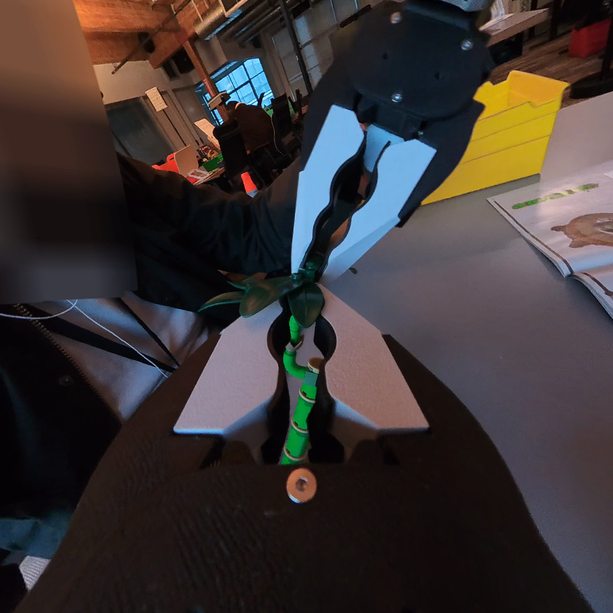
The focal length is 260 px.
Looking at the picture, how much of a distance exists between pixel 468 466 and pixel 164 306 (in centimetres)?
40.0

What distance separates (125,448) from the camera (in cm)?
6.0

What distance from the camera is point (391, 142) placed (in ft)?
0.534

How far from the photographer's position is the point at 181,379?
0.255 ft

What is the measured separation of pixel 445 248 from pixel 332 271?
0.820ft

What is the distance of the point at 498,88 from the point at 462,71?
0.487 meters

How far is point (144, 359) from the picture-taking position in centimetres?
32.7

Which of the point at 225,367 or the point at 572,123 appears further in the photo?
the point at 572,123

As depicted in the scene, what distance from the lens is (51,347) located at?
263 millimetres

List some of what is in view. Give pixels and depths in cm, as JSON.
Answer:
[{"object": "stem", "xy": [298, 408], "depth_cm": 14.8}, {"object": "leaves", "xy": [265, 293], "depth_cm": 10.1}, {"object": "open instruction booklet", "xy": [570, 229], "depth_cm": 27.2}]

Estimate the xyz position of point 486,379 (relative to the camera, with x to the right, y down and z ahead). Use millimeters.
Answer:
(141, 57, 202)

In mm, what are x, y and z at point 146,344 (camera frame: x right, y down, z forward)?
(-212, 49, 339)

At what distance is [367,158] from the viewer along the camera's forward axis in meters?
0.173

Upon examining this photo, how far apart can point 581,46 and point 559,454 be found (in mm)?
4679

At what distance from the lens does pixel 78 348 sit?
28.7 cm

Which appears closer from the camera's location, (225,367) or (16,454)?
(225,367)

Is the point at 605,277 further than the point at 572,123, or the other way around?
the point at 572,123

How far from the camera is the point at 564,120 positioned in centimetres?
45.5
